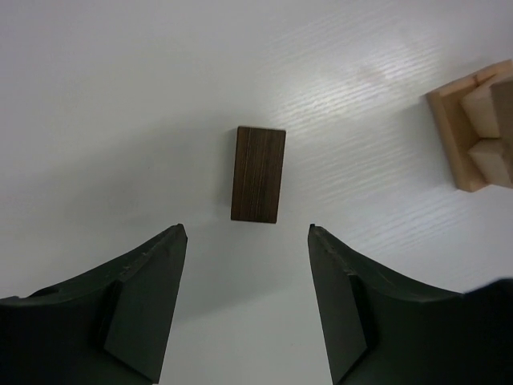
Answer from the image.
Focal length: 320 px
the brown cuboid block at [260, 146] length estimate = 0.058 meters
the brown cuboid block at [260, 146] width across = 0.029 meters
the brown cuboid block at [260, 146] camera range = 0.192 meters
